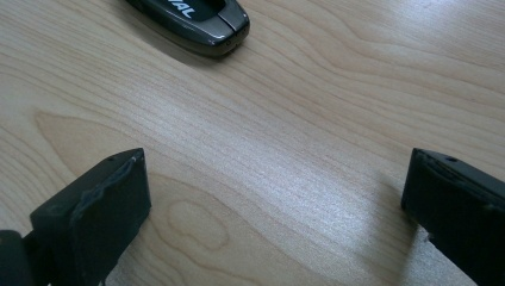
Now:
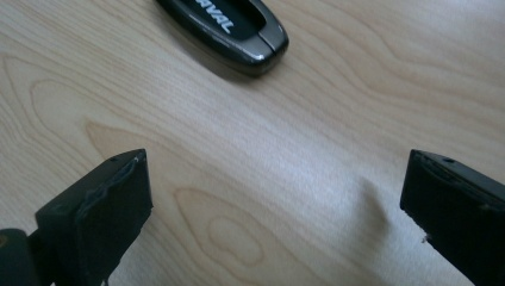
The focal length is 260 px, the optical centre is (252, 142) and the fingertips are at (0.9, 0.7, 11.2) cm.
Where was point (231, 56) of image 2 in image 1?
[191, 38]
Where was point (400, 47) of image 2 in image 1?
[362, 28]
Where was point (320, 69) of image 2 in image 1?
[284, 51]
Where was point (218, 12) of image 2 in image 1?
[179, 1]
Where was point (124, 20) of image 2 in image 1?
[83, 13]
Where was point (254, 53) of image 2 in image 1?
[214, 33]
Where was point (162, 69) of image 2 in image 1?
[121, 57]
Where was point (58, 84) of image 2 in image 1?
[7, 75]
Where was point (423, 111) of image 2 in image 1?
[388, 85]
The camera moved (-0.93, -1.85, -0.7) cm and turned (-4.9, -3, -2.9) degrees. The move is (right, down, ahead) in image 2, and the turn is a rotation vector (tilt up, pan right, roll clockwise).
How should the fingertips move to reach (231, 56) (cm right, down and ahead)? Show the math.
Same point in image 1: (191, 38)
Lens distortion: small
Without the rotation = (191, 38) rotated by (4.9, 3, 2.9) degrees = (209, 10)
Parallax in y = 10 - 56 = -46 px
Pixels from centre = 10 - 142 = -132 px
Depth = (focal length · move down - pixels from centre · move ahead) / parallax = (260 · (-1.85) - (-132) · (-0.7)) / (-46) = (-481 - 92.4) / (-46) = -573.4 / (-46) = 12.5 cm
Right of the camera = (x - centre x) · depth / focal length = (231 - 252) · 12.5 / 260 = -1.0 cm
Down from the camera = (y - centre y) · depth / focal length = (56 - 142) · 12.5 / 260 = -4.1 cm
Offset = (right, down, depth) - fingertips = (-1.0, -4.1, 12.5) - (0.9, 0.7, 11.2) = (-1.9, -4.8, 1.3) cm
Would the fingertips close on that exact spot? no
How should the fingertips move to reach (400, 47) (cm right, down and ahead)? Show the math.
Same point in image 1: (362, 28)
Lens distortion: small
Without the rotation = (362, 28) rotated by (4.9, 3, 2.9) degrees = (390, 4)
Parallax in y = 4 - 47 = -43 px
Pixels from centre = 4 - 142 = -138 px
Depth = (focal length · move down - pixels from centre · move ahead) / parallax = (260 · (-1.85) - (-138) · (-0.7)) / (-43) = (-481 - 96.6) / (-43) = -577.6 / (-43) = 13.4 cm
Right of the camera ≈ 7.8 cm
Down from the camera ≈ -5.0 cm
Offset = (right, down, depth) - fingertips = (7.8, -5.0, 13.4) - (0.9, 0.7, 11.2) = (6.9, -5.7, 2.2) cm
Would the fingertips close on that exact spot? no
